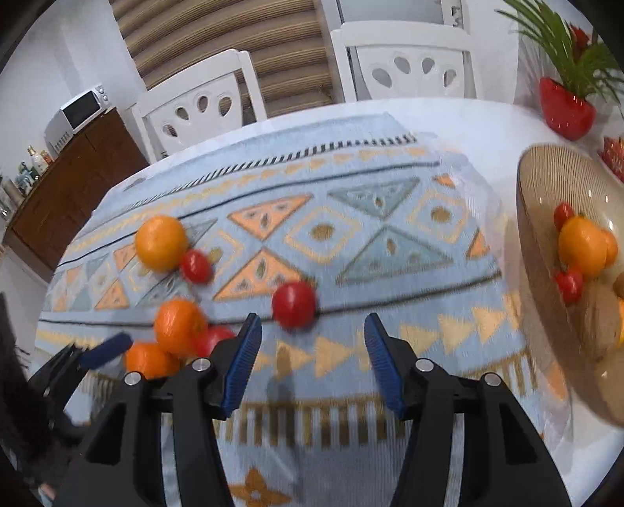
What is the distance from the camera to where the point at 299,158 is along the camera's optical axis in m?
0.268

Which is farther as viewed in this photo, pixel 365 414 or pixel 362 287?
pixel 362 287

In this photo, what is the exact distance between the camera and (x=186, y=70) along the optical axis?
0.408m

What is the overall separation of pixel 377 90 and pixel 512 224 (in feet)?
1.443

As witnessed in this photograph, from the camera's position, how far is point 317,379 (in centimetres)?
13.3

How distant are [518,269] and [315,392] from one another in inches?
6.75

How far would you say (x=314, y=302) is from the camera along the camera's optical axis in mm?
148

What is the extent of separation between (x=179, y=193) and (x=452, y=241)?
318 mm

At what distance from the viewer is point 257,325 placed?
112 millimetres

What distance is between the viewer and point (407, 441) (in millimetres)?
98

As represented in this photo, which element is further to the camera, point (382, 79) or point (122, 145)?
point (122, 145)

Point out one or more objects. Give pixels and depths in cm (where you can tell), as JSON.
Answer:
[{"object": "lone tomato", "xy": [294, 304], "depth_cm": 14.4}, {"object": "ribbed amber bowl", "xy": [547, 188]}]

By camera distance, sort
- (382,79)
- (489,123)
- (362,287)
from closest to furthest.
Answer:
(362,287) → (489,123) → (382,79)

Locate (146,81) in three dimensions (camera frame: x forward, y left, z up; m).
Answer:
(1.099, 1.185, 1.244)

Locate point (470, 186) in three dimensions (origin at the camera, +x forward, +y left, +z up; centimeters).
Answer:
(19.0, -15.1, 6.5)

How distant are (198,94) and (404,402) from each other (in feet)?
2.222

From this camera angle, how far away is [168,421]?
0.126 m

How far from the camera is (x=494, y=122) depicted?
292 mm
